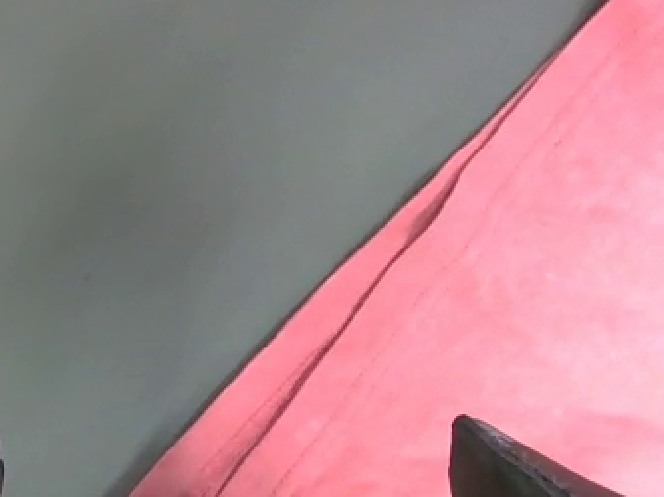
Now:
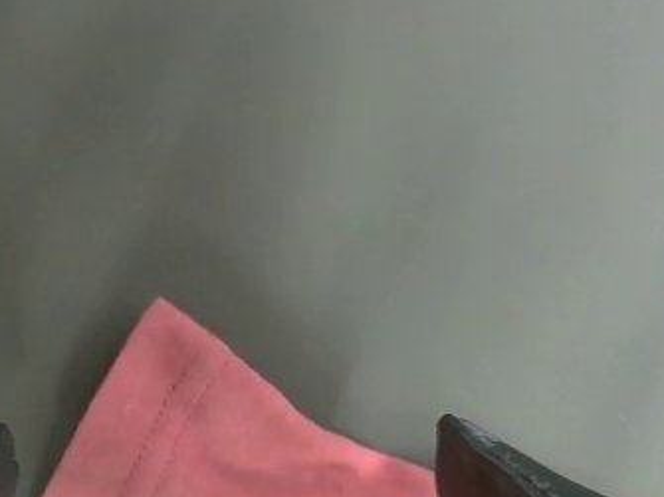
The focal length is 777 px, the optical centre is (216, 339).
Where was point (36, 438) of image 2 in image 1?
out of view
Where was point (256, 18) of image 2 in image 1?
out of view
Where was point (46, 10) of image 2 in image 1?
out of view
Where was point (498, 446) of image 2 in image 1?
on the gripper
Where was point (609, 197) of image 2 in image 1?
out of view
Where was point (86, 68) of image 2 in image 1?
out of view
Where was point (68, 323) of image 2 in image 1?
out of view
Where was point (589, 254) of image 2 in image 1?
out of view
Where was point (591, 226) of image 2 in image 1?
out of view
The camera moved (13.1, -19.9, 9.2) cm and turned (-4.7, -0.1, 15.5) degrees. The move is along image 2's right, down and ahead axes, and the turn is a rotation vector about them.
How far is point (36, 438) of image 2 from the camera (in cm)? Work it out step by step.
Same point in image 1: out of view, so can't triangulate
Depth by eye ≈ 16.8 cm
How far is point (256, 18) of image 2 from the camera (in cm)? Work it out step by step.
Same point in image 1: out of view, so can't triangulate
Depth by eye ≈ 17.1 cm
